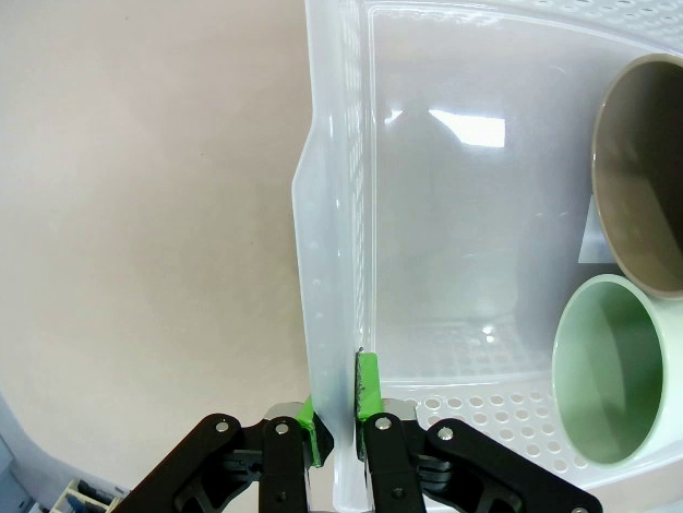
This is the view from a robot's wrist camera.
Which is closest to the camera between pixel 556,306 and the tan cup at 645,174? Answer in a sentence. Comparing pixel 556,306 and the tan cup at 645,174, the smaller distance from the camera belongs to the tan cup at 645,174.
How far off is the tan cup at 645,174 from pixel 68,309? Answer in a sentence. Going straight from pixel 68,309 to the tan cup at 645,174 covers 0.381 m.
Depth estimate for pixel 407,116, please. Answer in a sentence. The distance from the camera to pixel 407,116 is 0.165 m.
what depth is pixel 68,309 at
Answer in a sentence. Seen from the camera, pixel 68,309 lies at a depth of 0.251 m.
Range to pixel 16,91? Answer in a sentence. From the viewpoint of this photo, pixel 16,91 is 0.185 m away.
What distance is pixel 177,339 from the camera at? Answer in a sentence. As far as I can tell, pixel 177,339 is 0.243 m from the camera.
